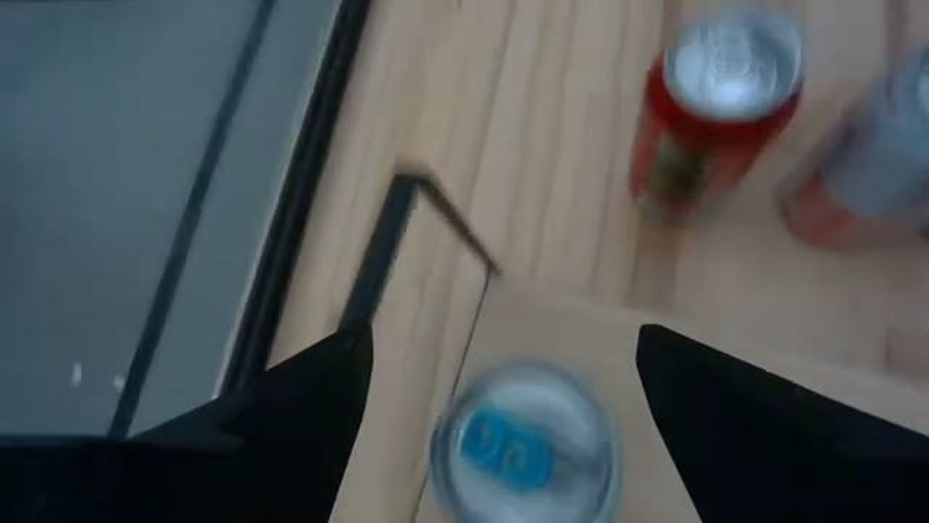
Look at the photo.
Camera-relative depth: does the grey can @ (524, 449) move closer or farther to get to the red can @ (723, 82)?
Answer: farther
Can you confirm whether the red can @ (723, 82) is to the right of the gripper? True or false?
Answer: true
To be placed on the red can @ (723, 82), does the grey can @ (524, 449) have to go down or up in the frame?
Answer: up
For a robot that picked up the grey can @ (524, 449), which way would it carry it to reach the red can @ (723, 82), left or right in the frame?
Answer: right
